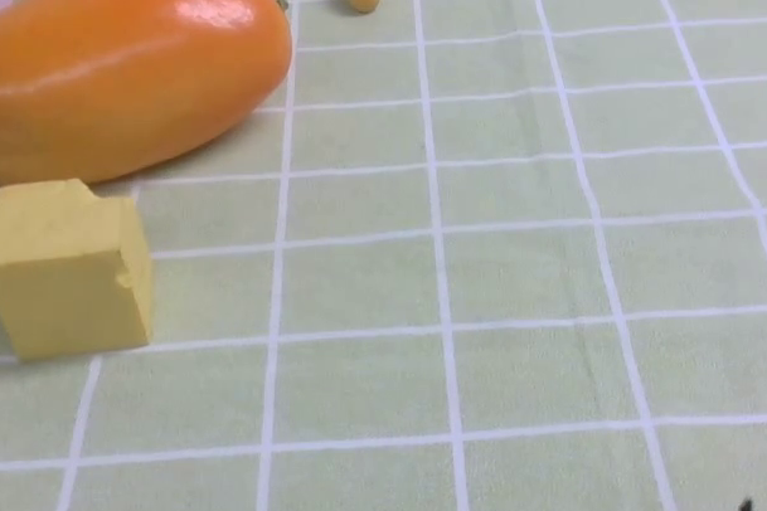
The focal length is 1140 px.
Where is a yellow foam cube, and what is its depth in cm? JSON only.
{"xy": [68, 269], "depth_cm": 29.6}
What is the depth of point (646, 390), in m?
0.298
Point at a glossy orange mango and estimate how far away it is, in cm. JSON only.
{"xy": [124, 66], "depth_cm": 35.0}
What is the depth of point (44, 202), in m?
0.311
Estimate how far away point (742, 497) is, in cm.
27.3
